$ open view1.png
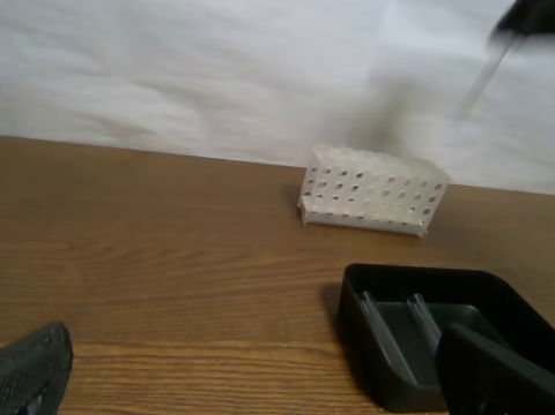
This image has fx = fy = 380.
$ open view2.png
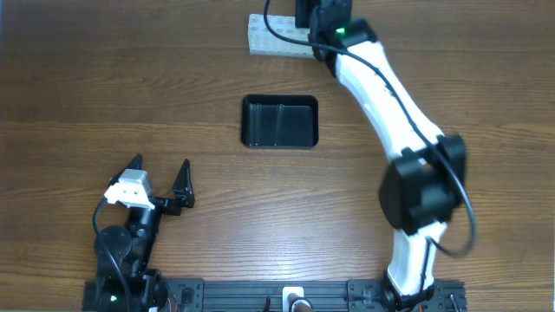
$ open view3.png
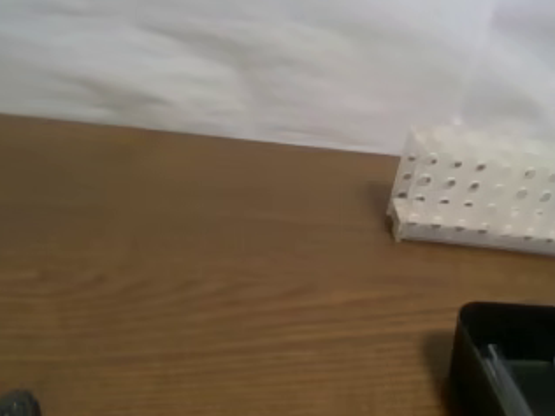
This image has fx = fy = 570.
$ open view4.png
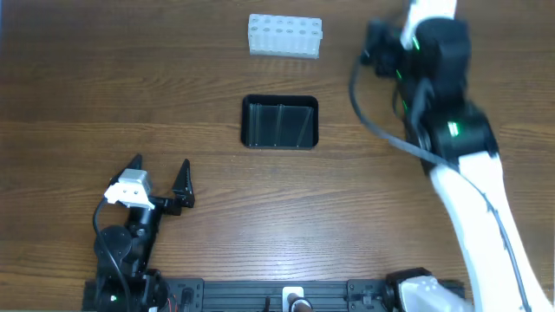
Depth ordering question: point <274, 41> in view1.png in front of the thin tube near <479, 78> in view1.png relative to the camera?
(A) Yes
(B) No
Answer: A
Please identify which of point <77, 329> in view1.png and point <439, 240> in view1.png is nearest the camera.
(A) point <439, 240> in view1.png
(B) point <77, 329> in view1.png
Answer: B
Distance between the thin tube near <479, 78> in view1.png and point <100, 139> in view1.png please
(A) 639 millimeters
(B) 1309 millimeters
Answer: A
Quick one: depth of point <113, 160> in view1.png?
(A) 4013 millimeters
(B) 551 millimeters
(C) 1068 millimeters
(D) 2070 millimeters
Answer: B
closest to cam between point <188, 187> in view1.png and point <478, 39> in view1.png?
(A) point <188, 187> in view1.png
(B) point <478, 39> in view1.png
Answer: A
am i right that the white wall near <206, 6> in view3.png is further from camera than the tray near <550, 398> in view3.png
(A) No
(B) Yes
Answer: B
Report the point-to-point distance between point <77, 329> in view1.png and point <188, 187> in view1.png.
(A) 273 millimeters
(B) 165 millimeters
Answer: A
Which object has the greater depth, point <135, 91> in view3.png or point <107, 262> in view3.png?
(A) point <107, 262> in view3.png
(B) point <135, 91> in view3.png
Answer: B
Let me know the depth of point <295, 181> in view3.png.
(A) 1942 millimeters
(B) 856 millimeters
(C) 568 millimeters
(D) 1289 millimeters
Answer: C
